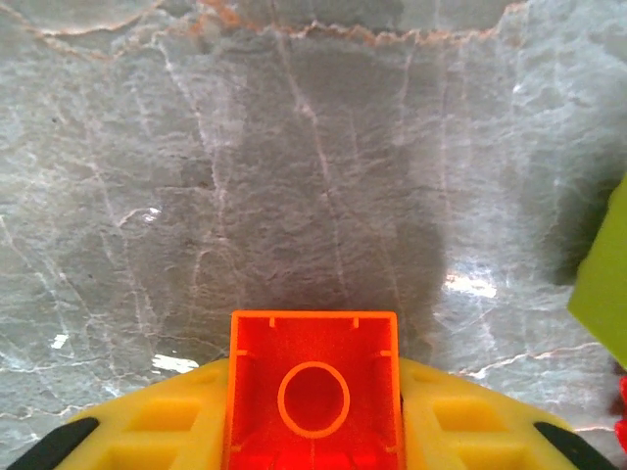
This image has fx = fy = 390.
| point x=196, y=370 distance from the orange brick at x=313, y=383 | 1.0 inches |
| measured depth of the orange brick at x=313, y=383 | 3.2 inches |
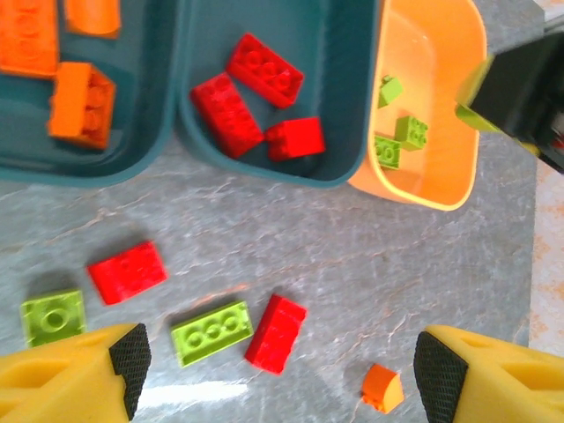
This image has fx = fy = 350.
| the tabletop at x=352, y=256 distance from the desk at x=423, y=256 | 4.7 inches |
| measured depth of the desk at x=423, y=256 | 17.2 inches |
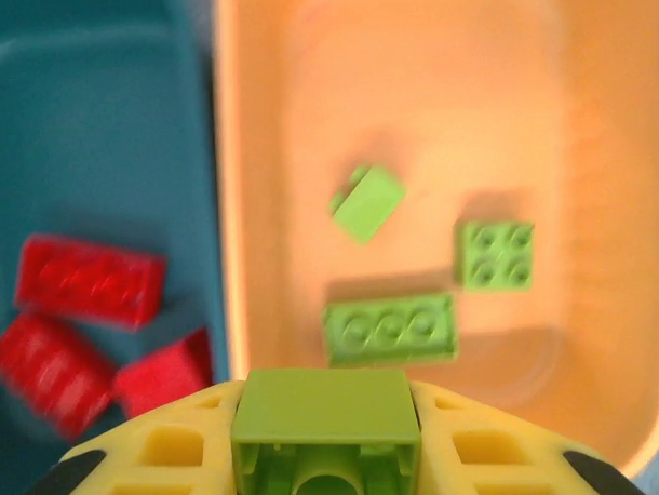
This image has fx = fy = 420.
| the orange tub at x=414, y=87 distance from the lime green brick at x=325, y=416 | 7.1 inches |
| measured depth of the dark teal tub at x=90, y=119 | 8.8 inches |
